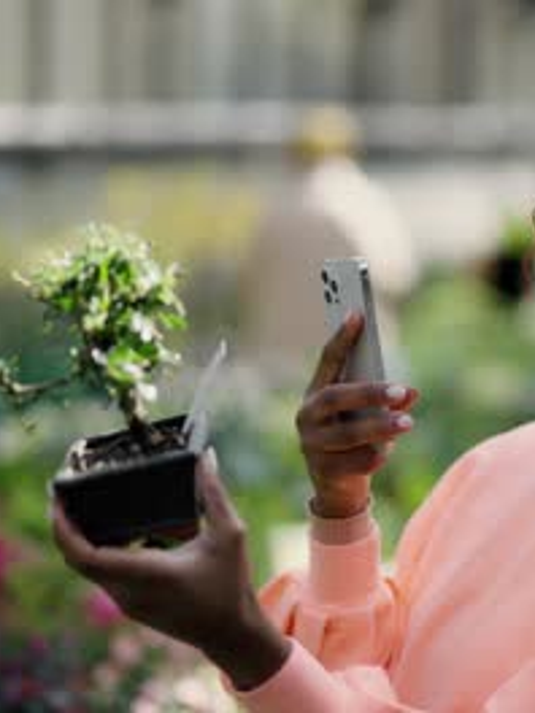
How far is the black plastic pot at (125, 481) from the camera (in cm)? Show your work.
Endpoints: (52, 481), (196, 481)
Physical span ~ 12.0 cm
Apparent span = 196 - 52 = 144 px
Focal length ~ 2450 px
Distance = focal length * physical span / apparent span = 2450 * 12.0 / 144 = 204.2 cm
